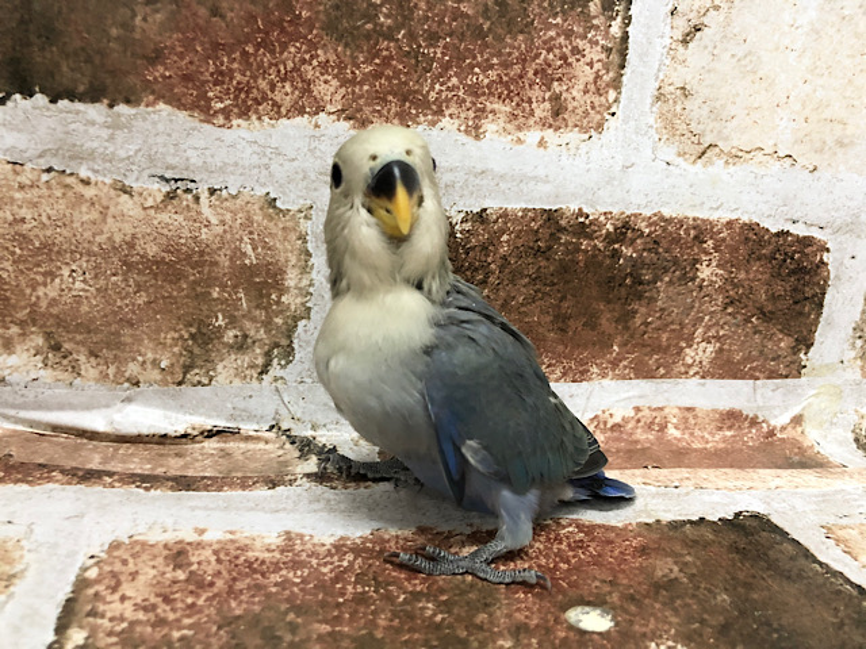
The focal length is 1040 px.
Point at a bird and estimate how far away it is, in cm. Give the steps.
Position in the image: (440, 364)
Endpoints: (338, 149), (545, 587)
Span in the image = √((545 - 338)² + (587 - 149)²) = 484 px
Real span ≈ 11.0 cm
Depth = focal length · real span / span in the image = 1040 · 11.0 / 484 = 23.6 cm
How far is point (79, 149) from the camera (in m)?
0.261
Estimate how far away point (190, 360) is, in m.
0.281
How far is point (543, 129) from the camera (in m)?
0.276
